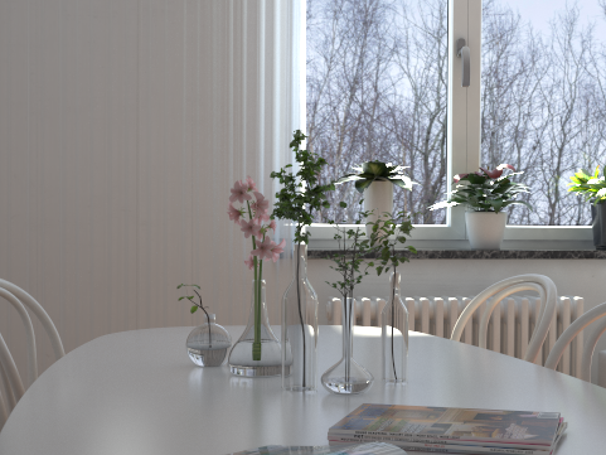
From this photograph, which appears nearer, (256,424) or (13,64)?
(256,424)

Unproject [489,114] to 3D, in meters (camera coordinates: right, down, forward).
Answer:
(0.70, -0.43, 4.19)

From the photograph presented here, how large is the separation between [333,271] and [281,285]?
212 mm

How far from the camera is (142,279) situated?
146 inches

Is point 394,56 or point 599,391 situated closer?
point 599,391

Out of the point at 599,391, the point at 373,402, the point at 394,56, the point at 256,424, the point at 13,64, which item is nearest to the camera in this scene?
the point at 256,424

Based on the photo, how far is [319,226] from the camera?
4.07 metres

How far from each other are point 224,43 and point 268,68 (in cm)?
17

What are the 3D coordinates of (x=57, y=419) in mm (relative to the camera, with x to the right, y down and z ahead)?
(-335, 261, 1534)

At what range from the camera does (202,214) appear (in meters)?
3.71

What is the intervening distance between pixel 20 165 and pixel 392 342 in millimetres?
2095

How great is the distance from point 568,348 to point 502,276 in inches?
14.2

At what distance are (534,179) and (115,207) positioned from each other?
1.60 m

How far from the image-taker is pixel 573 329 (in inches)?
81.7

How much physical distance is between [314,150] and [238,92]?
0.48m

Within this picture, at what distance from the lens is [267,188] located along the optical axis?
3736 millimetres

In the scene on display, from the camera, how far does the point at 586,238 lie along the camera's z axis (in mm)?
4216

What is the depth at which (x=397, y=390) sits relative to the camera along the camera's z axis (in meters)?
1.79

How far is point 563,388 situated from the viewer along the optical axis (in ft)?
5.93

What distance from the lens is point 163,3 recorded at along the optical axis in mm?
3708

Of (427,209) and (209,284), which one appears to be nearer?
(209,284)

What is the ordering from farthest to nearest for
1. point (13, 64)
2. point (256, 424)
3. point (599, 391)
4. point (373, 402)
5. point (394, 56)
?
point (394, 56), point (13, 64), point (599, 391), point (373, 402), point (256, 424)

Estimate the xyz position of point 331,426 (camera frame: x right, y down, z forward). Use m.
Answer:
(0.04, 0.24, 1.37)
